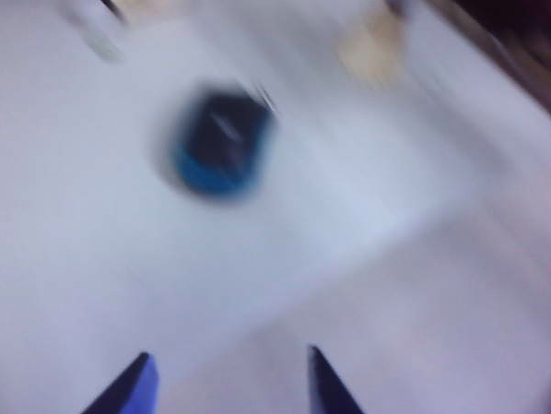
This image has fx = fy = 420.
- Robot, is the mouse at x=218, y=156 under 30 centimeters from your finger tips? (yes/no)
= Yes.
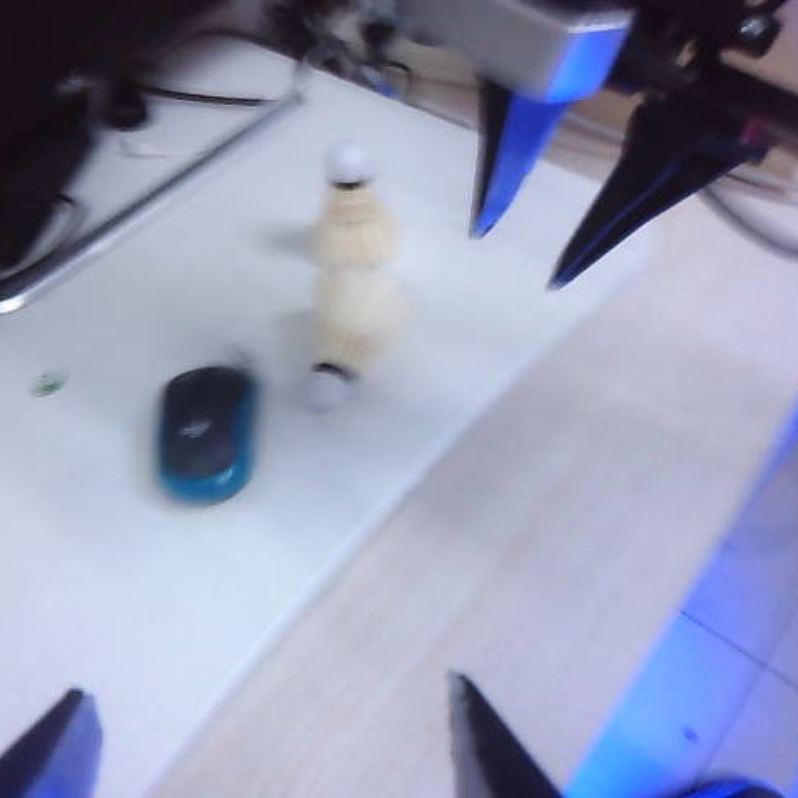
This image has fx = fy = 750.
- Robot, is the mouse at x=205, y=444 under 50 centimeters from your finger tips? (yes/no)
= Yes.
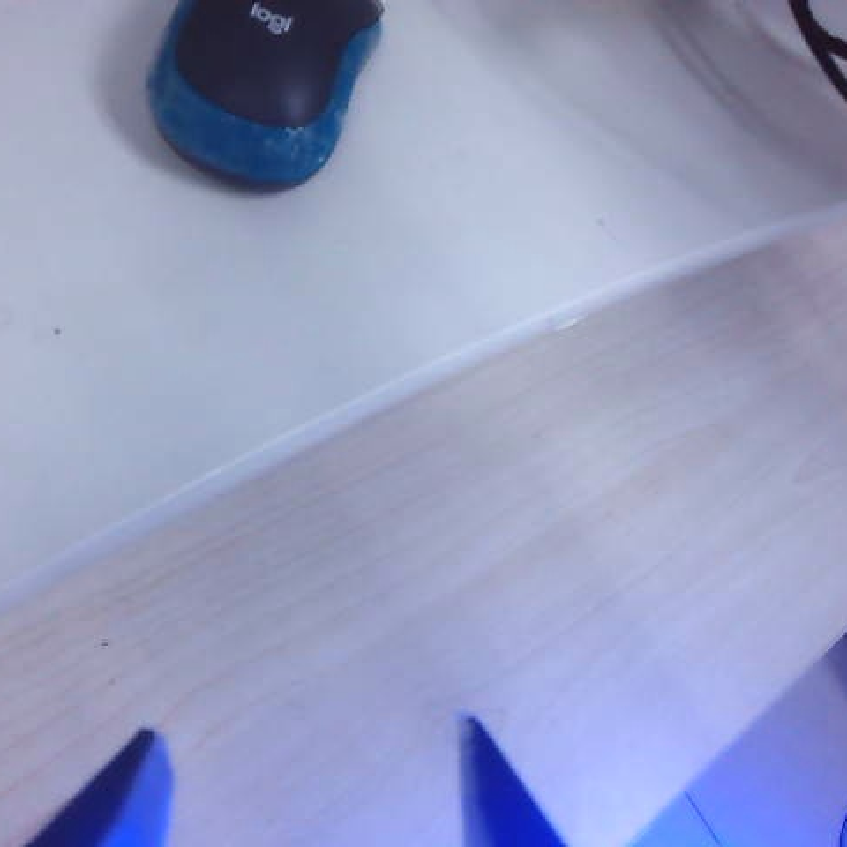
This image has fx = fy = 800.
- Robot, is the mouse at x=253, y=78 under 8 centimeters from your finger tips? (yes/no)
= No.
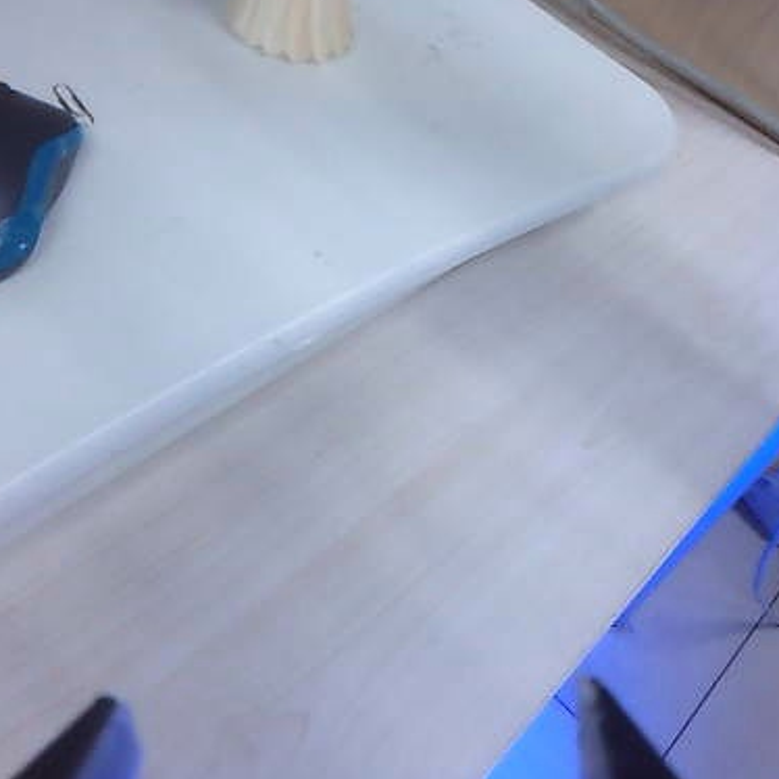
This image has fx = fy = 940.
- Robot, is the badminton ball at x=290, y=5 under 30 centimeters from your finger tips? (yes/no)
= No.
